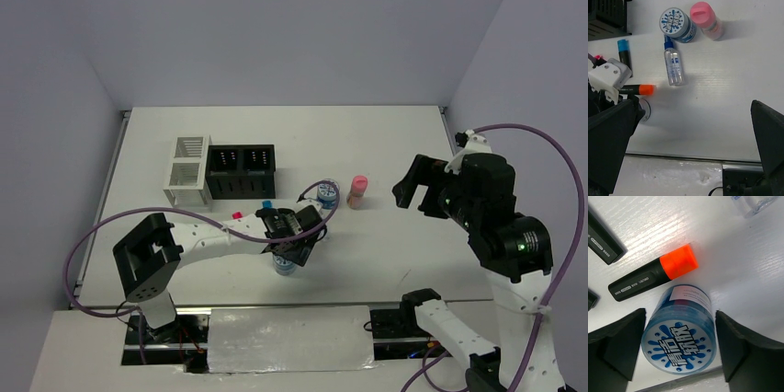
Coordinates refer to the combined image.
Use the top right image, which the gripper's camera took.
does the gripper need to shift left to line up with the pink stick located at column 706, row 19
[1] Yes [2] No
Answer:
2
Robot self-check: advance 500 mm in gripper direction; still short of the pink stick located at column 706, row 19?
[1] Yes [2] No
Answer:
2
